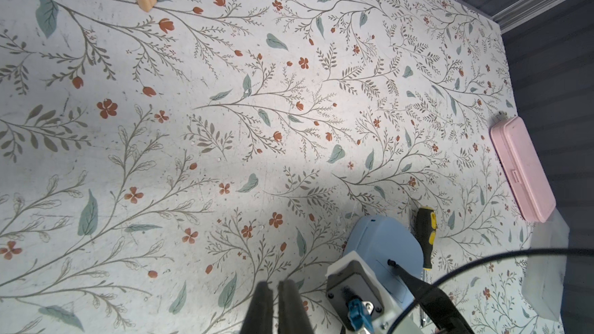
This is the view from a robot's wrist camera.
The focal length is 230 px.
> What is the projected distance from the fingertips to the black-and-yellow screwdriver located at x=425, y=231 along the approach direction? Reply in plain English.
Roughly 0.187 m.
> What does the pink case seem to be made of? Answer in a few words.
Plastic
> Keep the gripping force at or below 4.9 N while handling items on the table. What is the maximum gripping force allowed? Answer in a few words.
4.9 N
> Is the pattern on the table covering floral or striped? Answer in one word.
Floral
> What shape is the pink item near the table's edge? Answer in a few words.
Rectangular with rounded corners
> How much farther forward along the gripper's pointing direction is the spot located at x=384, y=241 than the fingertips? Reply in plain English.
It's 0.130 m.
> Is the spot located at x=384, y=241 to the gripper's left or to its right? Reply in plain English.
Going by the photo, right.
> In this wrist-cam shot, is the black-and-yellow screwdriver located at x=425, y=231 on the left or the right side of the fingers? Reply in plain English.
Hmm, right.
